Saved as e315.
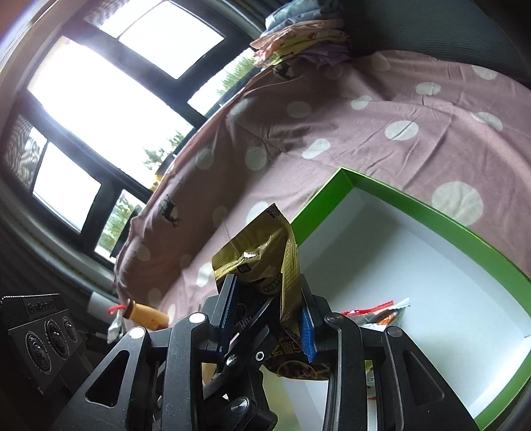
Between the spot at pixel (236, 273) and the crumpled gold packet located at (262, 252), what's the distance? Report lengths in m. 0.021
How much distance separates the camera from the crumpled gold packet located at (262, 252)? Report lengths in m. 0.102
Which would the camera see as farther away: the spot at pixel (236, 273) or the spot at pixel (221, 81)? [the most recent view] spot at pixel (221, 81)
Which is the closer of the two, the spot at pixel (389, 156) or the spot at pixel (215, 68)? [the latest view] spot at pixel (389, 156)
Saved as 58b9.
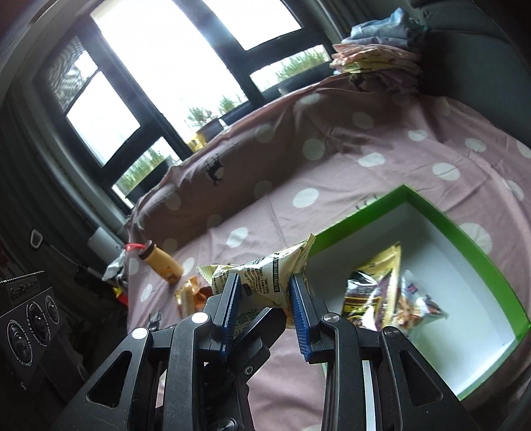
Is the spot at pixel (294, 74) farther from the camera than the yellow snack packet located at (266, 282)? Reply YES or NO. YES
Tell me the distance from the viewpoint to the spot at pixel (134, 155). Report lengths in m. 1.116
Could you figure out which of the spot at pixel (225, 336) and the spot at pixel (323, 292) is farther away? spot at pixel (323, 292)
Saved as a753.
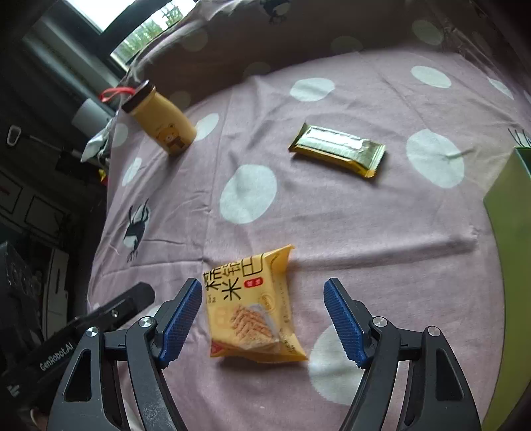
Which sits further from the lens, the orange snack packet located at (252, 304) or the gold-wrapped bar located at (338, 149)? gold-wrapped bar
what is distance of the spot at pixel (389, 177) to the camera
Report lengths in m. 0.150
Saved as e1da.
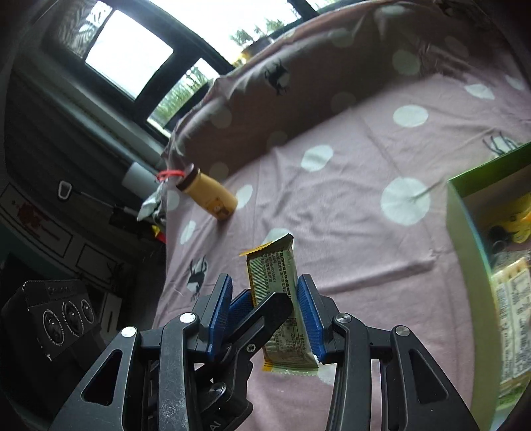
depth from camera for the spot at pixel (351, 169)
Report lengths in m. 0.286
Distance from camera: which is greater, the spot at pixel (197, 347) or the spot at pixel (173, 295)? spot at pixel (173, 295)
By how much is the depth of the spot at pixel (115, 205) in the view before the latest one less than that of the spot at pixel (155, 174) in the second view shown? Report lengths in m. 0.942
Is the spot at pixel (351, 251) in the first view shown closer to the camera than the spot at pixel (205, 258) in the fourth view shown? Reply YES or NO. YES
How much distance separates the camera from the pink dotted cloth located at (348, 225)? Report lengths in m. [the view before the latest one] 0.153
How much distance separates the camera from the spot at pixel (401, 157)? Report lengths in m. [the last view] 0.233
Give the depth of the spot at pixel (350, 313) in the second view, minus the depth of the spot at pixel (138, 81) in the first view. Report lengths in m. -0.593
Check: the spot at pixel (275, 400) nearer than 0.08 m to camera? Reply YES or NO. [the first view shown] NO
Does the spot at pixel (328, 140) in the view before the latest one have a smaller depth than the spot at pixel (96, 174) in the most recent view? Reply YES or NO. YES
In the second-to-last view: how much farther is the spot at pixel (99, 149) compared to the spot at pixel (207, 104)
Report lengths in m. 0.149
